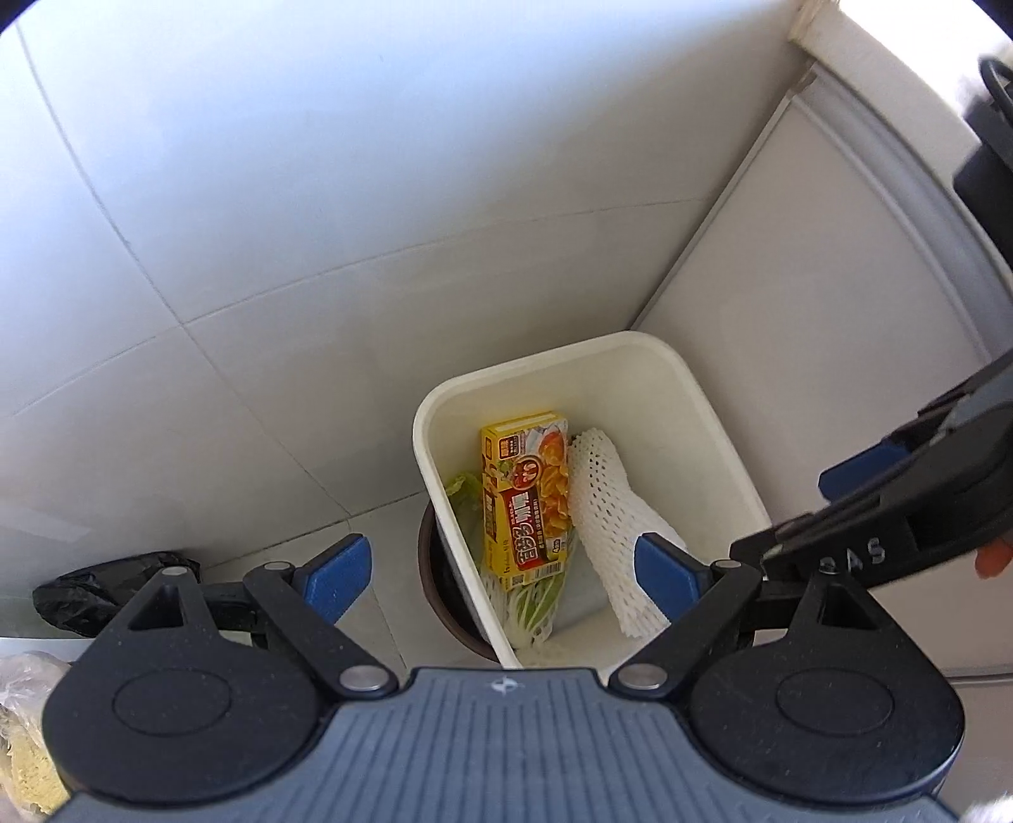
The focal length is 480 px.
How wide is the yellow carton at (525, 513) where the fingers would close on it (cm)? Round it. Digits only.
7

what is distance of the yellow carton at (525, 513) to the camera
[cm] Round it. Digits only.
37

